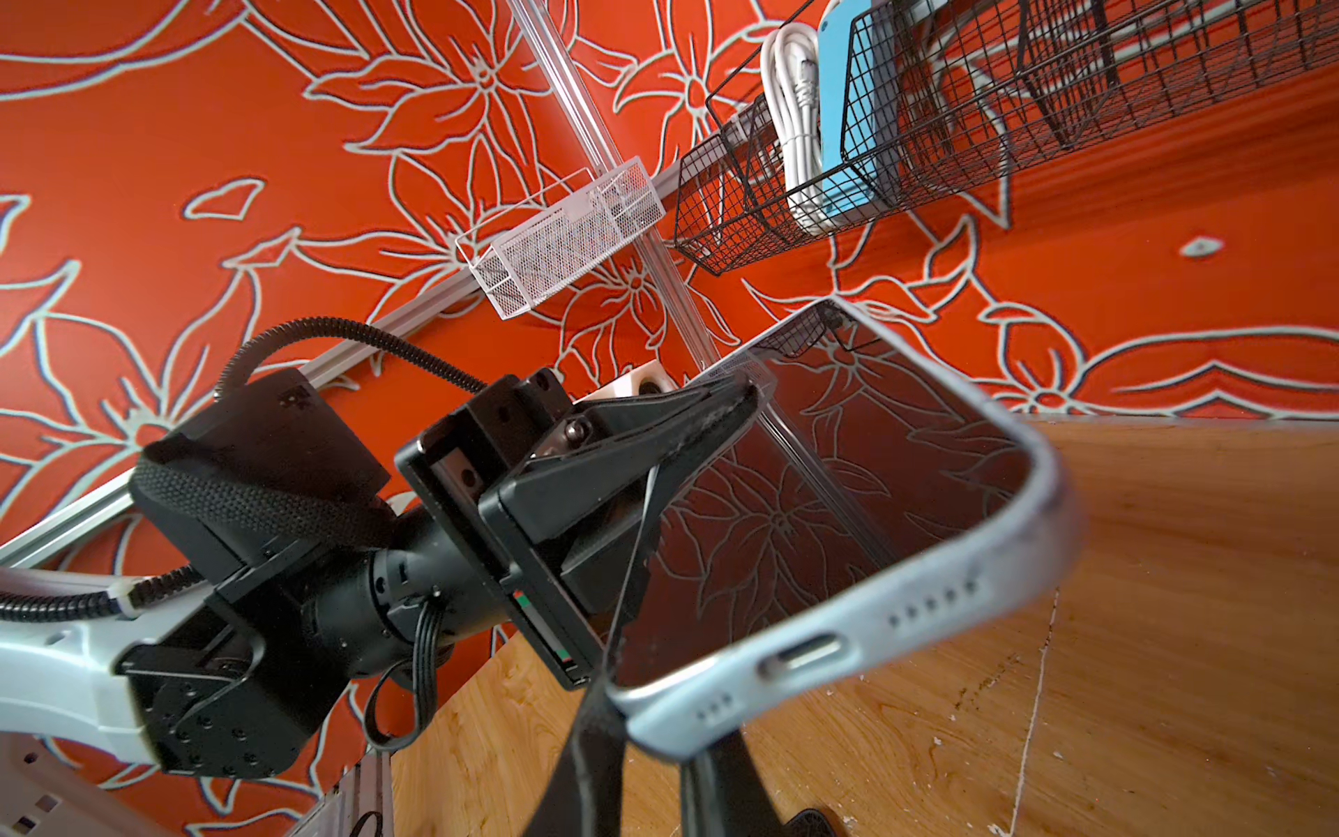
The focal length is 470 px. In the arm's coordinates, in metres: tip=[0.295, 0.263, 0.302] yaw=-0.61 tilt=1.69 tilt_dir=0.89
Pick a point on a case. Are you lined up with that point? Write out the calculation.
Case: at (905, 623)
Spot straight below the gripper: (649, 672)
Gap right in the image ≈ 0.045 m
Gap up in the image ≈ -0.027 m (as if seen from straight overhead; perspective puts the point's pixel above the landing spot)
Image right, in the arm's axes = (cos(yaw), sin(yaw)) = (cos(-0.61), sin(-0.61)) = (0.820, -0.573)
Image up, in the arm's axes = (-sin(yaw), cos(yaw)) = (0.573, 0.820)
Move = gap right × image right + gap up × image up = 0.045 × (0.820, -0.573) + (-0.027) × (0.573, 0.820) = (0.021, -0.048) m
Target = tip + move = (0.295, 0.263) + (0.021, -0.048) = (0.316, 0.215) m
Distance to move = √(0.021² + (-0.048)²) = 0.052 m
Lined up (within 0.02 m)? 0.052 ≥ 0.02, so no
